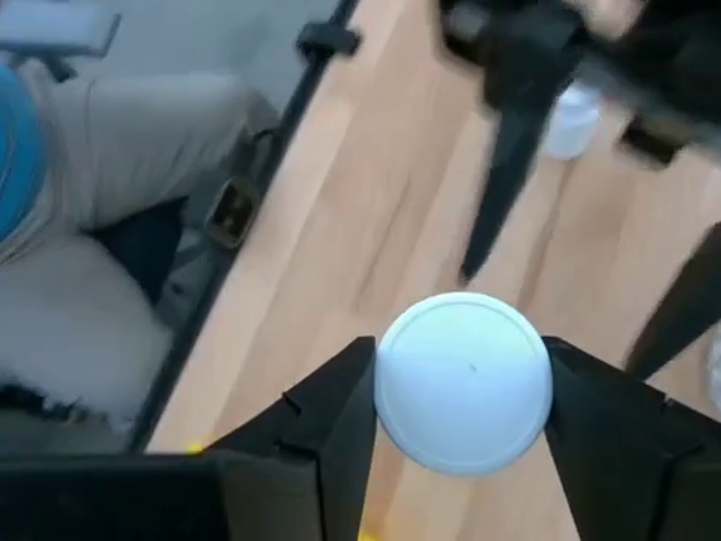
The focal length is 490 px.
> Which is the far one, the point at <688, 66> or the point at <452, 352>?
The point at <688, 66>.
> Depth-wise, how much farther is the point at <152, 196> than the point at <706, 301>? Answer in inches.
29.1 inches.
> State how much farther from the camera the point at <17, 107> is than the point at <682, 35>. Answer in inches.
26.0 inches.
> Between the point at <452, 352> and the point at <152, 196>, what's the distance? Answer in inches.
34.4 inches.
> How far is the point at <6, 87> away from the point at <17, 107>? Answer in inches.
1.2 inches.
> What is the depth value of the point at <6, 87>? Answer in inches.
31.1 inches.
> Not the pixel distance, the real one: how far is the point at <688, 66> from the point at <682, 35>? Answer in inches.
0.4 inches.
